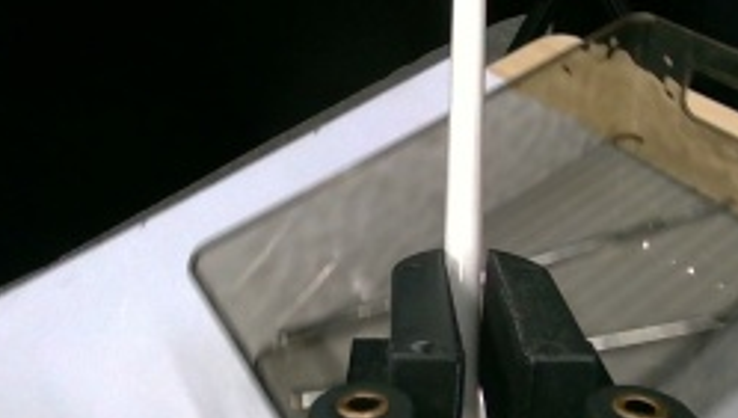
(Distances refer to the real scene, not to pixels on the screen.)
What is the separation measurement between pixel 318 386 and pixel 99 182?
576mm

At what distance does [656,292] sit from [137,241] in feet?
0.946

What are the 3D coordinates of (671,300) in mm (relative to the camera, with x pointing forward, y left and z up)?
(289, -140, -42)

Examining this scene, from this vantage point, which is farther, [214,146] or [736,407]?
[214,146]

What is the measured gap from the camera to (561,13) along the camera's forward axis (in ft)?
4.491

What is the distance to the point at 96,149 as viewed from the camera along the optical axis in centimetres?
75.6

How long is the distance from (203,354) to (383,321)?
9.2cm

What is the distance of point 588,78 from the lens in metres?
0.341

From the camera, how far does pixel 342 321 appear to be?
1.026ft

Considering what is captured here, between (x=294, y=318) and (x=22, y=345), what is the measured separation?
0.154 m

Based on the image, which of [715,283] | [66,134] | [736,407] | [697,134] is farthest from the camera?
[66,134]

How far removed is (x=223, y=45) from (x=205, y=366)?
0.580 m

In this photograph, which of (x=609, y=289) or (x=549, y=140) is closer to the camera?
(x=609, y=289)

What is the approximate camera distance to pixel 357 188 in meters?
0.290

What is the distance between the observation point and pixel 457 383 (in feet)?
0.237

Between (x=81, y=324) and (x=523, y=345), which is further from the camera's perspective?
(x=81, y=324)

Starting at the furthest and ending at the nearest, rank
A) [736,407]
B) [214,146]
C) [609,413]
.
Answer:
[214,146], [736,407], [609,413]

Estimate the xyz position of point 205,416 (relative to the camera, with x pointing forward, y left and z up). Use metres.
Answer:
(0.294, 0.075, -0.096)

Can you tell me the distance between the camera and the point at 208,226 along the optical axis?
386 millimetres

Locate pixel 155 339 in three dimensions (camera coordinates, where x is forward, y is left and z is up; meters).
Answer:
(0.333, 0.109, -0.067)

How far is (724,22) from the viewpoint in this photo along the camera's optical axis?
4.011 ft

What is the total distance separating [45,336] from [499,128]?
0.858ft

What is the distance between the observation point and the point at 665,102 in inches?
13.62
